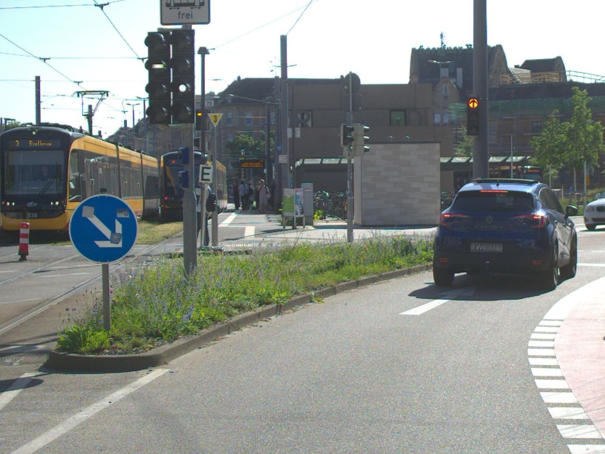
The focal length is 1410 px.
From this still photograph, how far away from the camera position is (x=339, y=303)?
1812 cm

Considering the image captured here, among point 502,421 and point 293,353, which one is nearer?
point 502,421

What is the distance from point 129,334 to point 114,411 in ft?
9.82

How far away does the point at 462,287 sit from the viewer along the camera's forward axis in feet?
67.8

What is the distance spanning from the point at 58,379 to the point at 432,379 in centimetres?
296

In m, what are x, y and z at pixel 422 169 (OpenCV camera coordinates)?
(4.08, -1.95, 48.11)

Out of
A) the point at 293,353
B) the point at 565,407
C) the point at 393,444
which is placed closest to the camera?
the point at 393,444

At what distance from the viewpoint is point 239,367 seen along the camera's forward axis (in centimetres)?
1196

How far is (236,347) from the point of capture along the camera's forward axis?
13.3 m

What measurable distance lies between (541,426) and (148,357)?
384cm

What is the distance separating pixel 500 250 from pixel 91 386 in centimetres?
948

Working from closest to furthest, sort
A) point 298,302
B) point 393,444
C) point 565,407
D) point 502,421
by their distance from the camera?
point 393,444, point 502,421, point 565,407, point 298,302

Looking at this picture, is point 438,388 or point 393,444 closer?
point 393,444

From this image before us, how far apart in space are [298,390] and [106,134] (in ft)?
139

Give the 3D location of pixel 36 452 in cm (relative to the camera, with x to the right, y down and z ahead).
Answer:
(-154, 130, 827)

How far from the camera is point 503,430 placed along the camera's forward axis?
9053mm

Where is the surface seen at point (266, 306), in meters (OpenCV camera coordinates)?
(-0.41, 0.90, 16.19)

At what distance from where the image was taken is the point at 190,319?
1331 cm

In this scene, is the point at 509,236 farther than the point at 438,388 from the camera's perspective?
Yes

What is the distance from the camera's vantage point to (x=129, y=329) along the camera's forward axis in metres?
12.8

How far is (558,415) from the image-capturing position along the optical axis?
9636mm

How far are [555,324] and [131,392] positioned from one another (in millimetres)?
6622

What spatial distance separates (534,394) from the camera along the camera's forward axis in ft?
34.6
